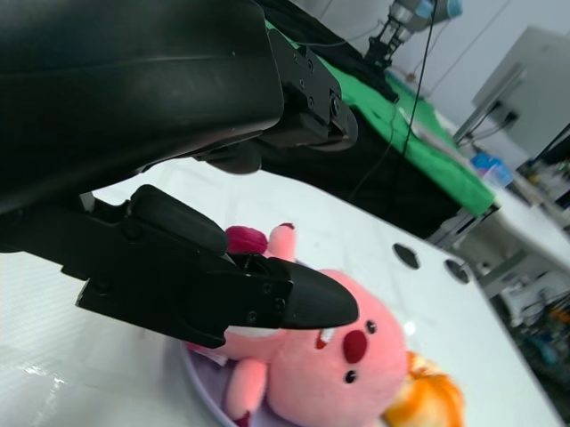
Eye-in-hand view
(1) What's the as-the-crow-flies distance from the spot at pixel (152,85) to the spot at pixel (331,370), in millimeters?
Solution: About 223mm, straight-line.
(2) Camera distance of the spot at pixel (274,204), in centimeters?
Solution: The spot at pixel (274,204) sits about 51.4cm away.
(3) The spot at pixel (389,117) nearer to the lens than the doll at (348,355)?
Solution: No.
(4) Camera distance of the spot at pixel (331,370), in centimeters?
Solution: Depth: 23.7cm.
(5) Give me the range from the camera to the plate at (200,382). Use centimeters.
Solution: 25.0cm from the camera.
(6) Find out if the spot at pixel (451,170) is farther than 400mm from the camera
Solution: Yes.
